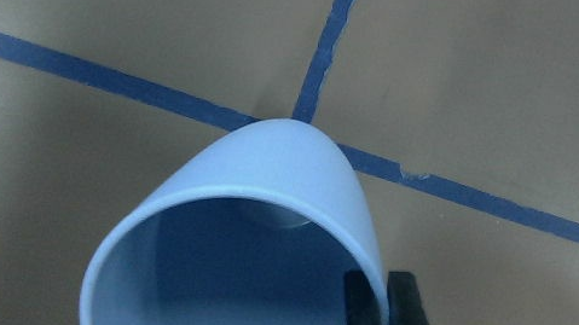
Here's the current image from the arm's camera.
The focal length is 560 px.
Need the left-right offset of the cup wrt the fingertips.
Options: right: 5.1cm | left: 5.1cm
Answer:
left: 5.1cm
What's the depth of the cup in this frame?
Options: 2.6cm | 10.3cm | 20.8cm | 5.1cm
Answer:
20.8cm
